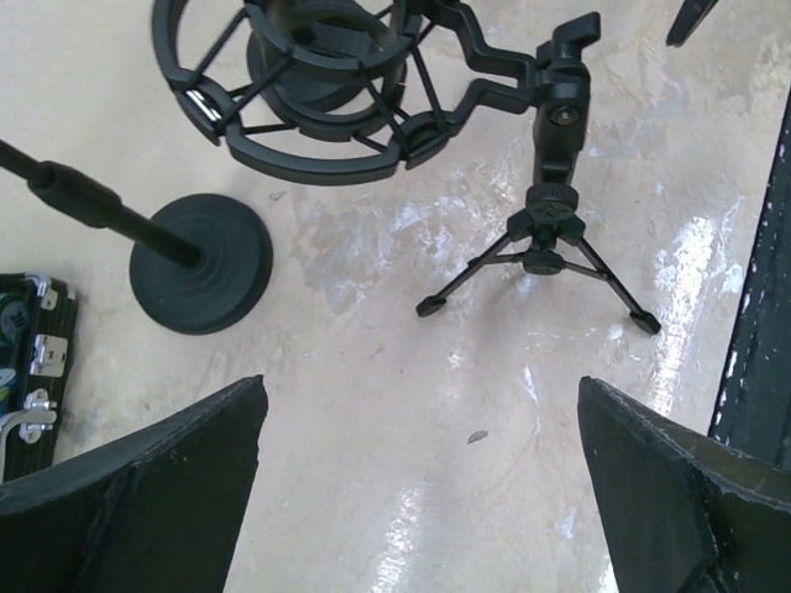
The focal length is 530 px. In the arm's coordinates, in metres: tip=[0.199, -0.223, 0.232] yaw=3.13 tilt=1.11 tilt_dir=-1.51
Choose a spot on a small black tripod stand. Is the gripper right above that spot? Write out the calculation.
Small black tripod stand: pixel (562, 67)
Where the gripper would land: (482, 420)
Gap right in the picture ≈ 0.046 m
Gap up in the picture ≈ 0.110 m
Picture right, in the arm's axes = (cos(yaw), sin(yaw)) = (cos(3.13), sin(3.13)) = (-1.000, 0.012)
Picture up, in the arm's axes = (-sin(yaw), cos(yaw)) = (-0.012, -1.000)
Move = gap right × picture right + gap up × picture up = 0.046 × (-1.000, 0.012) + 0.110 × (-0.012, -1.000) = (-0.047, -0.109) m
Target = tip + move = (0.199, -0.223) + (-0.047, -0.109) = (0.152, -0.332) m
Length of the move = √((-0.047)² + (-0.109)²) = 0.119 m
Lined up (within 0.02 m)? 0.119 ≥ 0.02, so no
